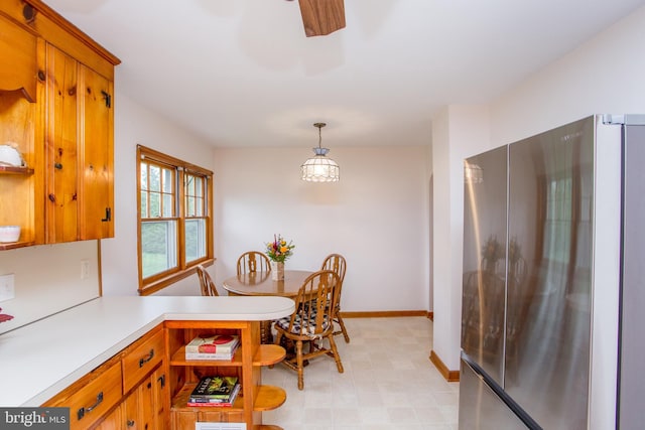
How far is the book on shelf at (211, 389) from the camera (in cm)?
180.5
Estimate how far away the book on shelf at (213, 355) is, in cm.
171.7
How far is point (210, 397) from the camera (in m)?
1.73
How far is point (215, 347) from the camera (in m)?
1.73
